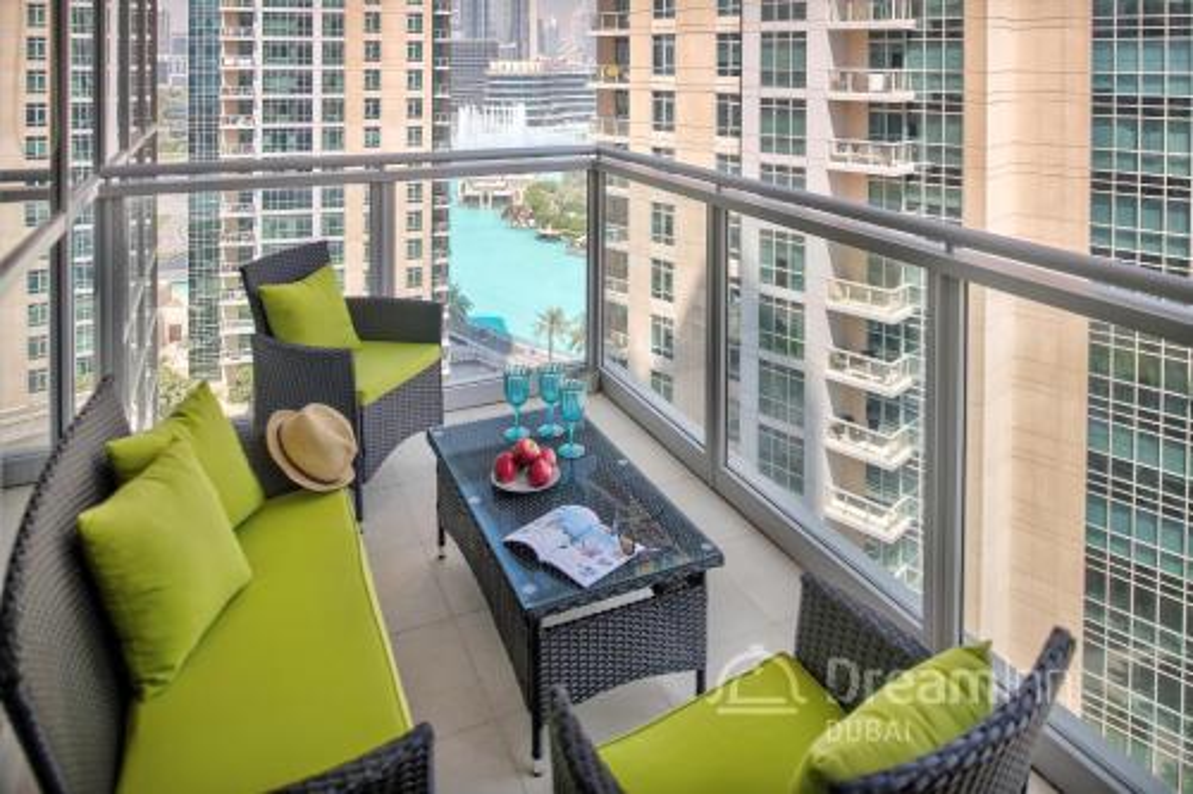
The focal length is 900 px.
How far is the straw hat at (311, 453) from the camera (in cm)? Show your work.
Edges: (266, 447), (358, 447)
True size ≈ 23.6 cm
Apparent size = 358 - 266 = 92 px
Distance from the camera = focal length × true size / apparent size = 900 × 23.6 / 92 = 230.9 cm
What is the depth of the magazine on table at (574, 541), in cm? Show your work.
Edges: (504, 540), (644, 549)
True size ≈ 31.6 cm
Apparent size = √((644 - 504)² + (549 - 540)²) = 140 px
Distance from the camera = focal length × true size / apparent size = 900 × 31.6 / 140 = 203.1 cm
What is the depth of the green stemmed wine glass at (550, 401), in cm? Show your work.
Edges: (550, 363), (549, 439)
True size ≈ 22.1 cm
Apparent size = √((550 - 549)² + (439 - 363)²) = 76 px
Distance from the camera = focal length × true size / apparent size = 900 × 22.1 / 76 = 261.7 cm
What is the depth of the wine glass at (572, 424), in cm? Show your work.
Edges: (572, 379), (571, 460)
True size ≈ 22.8 cm
Apparent size = √((572 - 571)² + (460 - 379)²) = 81 px
Distance from the camera = focal length × true size / apparent size = 900 × 22.8 / 81 = 253.3 cm
